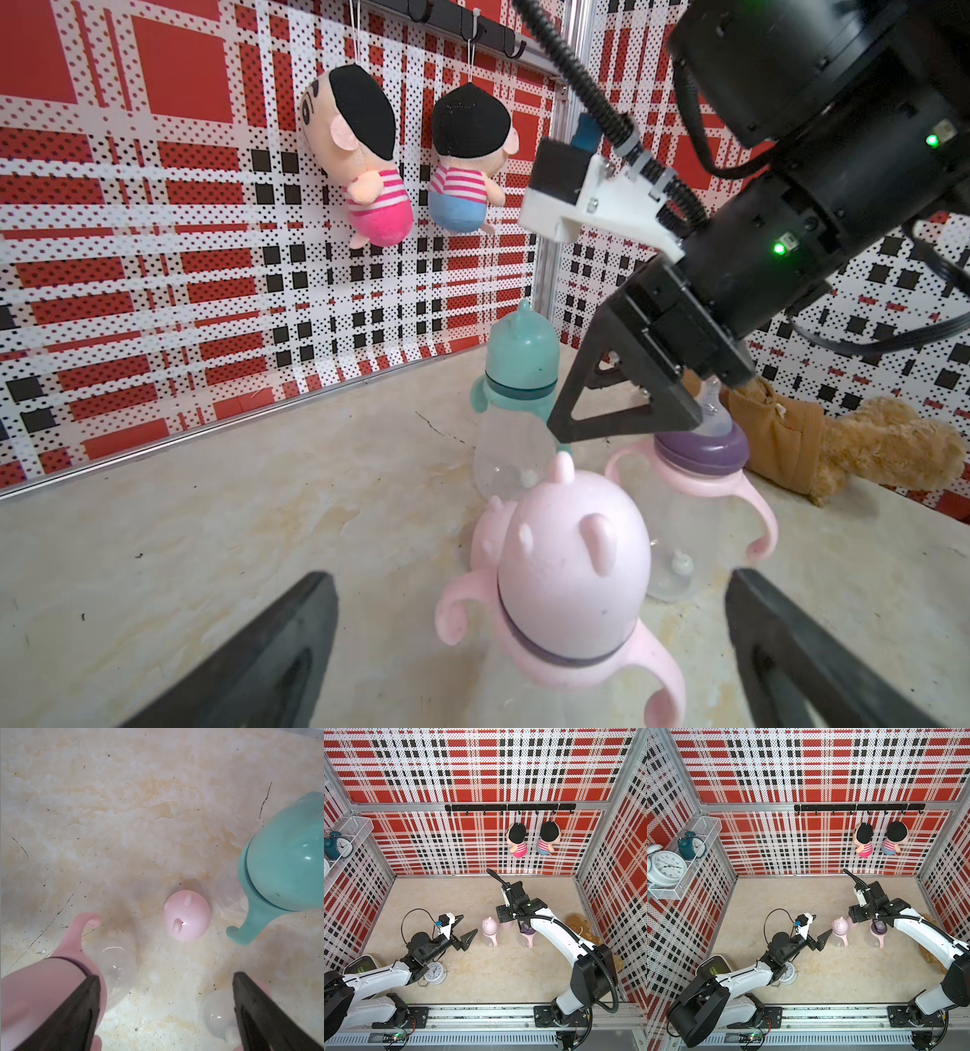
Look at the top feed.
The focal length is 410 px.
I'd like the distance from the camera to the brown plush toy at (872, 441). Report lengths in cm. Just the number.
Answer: 39.2
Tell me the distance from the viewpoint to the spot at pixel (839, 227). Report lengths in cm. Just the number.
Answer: 14.8
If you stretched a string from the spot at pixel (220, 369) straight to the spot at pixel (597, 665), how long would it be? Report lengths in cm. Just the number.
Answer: 55.3
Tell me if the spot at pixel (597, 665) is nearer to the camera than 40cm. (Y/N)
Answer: Y
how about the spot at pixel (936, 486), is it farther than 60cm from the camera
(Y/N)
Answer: N
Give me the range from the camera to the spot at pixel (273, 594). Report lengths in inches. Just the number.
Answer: 13.1
